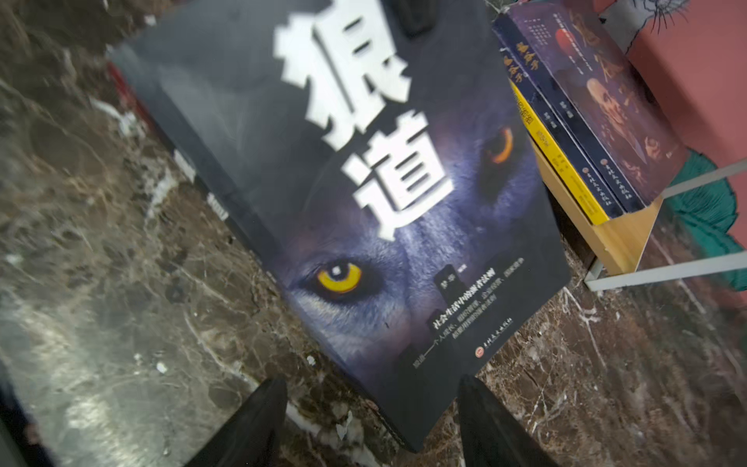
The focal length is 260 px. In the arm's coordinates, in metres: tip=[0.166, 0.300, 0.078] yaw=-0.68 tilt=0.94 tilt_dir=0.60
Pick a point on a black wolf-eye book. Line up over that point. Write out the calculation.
Black wolf-eye book: at (348, 133)
Going straight down, the gripper lands at: (324, 383)
Gap right in the picture ≈ -0.015 m, ignoring height (the point only appears right of the landing spot because of the viewpoint)
Gap up in the picture ≈ 0.095 m
Picture right, in the arm's axes = (cos(yaw), sin(yaw)) = (cos(-0.68), sin(-0.68)) = (0.778, -0.629)
Picture up, in the arm's axes = (-sin(yaw), cos(yaw)) = (0.629, 0.778)
Move = gap right × picture right + gap up × picture up = -0.015 × (0.778, -0.629) + 0.095 × (0.629, 0.778) = (0.048, 0.083) m
New position = tip + move = (0.166, 0.300) + (0.048, 0.083) = (0.214, 0.383) m
Distance to move = √(0.048² + 0.083²) = 0.096 m
Lined up already (within 0.02 m)? 0.096 ≥ 0.02, so no
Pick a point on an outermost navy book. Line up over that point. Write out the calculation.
Outermost navy book: at (579, 69)
Going straight down, the gripper lands at: (324, 383)
Gap right in the picture ≈ 0.218 m
Gap up in the picture ≈ 0.256 m
Picture right, in the arm's axes = (cos(yaw), sin(yaw)) = (cos(-0.68), sin(-0.68)) = (0.778, -0.629)
Picture up, in the arm's axes = (-sin(yaw), cos(yaw)) = (0.629, 0.778)
Move = gap right × picture right + gap up × picture up = 0.218 × (0.778, -0.629) + 0.256 × (0.629, 0.778) = (0.331, 0.062) m
New position = tip + move = (0.166, 0.300) + (0.331, 0.062) = (0.497, 0.362) m
Distance to move = √(0.331² + 0.062²) = 0.337 m
Lined up already (within 0.02 m)? 0.337 ≥ 0.02, so no
